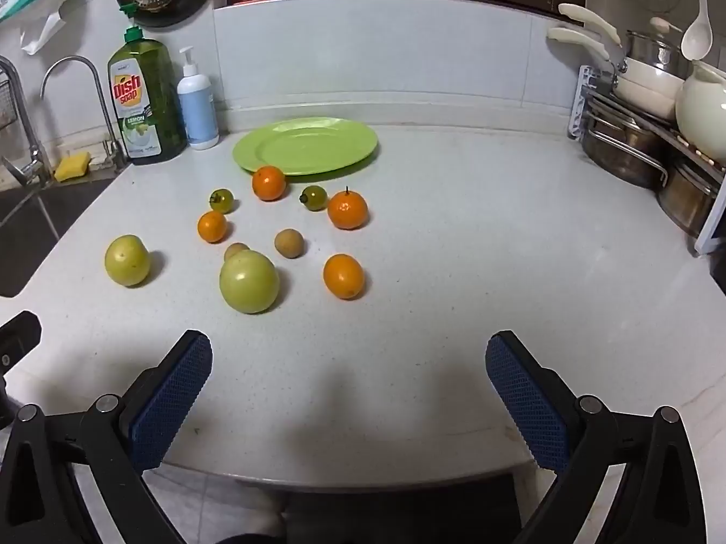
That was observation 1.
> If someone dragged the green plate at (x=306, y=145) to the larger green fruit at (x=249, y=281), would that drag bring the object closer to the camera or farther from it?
Closer.
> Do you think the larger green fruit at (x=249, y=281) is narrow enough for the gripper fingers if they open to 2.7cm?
No.
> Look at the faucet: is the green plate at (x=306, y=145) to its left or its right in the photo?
Right.
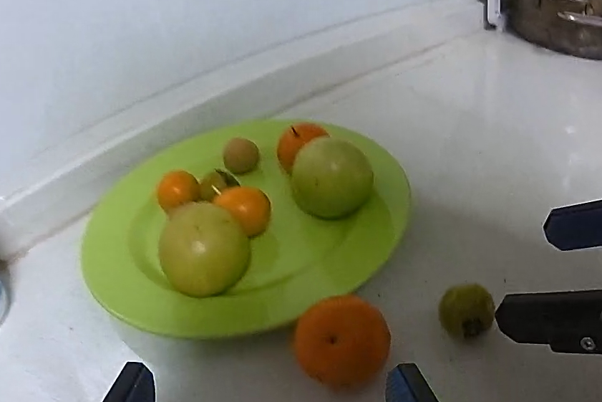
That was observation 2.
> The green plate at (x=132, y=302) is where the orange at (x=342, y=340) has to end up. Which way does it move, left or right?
Left.
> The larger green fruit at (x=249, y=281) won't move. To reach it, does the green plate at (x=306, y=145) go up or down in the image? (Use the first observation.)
Down.
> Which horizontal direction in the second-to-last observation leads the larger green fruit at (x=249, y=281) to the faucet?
Left.
